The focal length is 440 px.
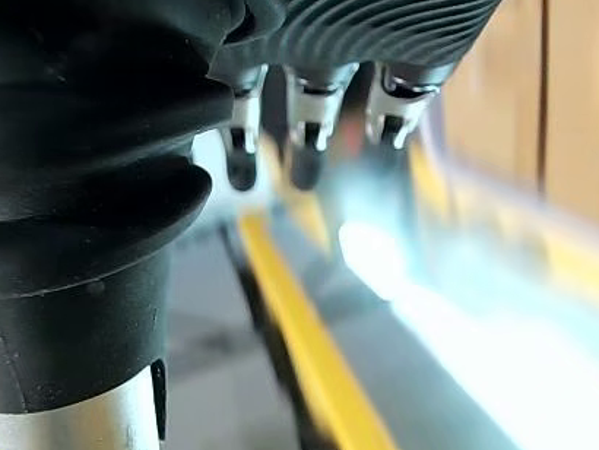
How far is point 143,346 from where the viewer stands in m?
0.078

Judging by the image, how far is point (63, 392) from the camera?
7.1 centimetres

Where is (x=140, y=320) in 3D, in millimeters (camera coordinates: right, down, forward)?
(-28, 17, 75)

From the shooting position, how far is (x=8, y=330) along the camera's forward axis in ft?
0.206

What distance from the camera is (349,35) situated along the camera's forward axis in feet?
0.325

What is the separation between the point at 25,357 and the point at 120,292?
18 mm

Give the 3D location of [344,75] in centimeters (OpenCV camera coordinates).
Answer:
(1.5, -5.3, 16.1)

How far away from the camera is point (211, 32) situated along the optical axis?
0.063m

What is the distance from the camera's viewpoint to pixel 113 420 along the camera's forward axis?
3.07 inches

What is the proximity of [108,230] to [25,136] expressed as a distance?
0.017 m

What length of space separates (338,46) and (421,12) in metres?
0.018

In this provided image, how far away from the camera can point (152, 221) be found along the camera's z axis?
65 millimetres

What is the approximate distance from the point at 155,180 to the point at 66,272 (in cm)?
1.9

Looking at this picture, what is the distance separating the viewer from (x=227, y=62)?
0.112 m

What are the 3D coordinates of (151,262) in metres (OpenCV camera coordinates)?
(-0.025, 0.006, 0.073)

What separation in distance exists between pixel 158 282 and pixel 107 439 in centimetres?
3.2

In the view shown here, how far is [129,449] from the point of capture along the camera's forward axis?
0.083 m
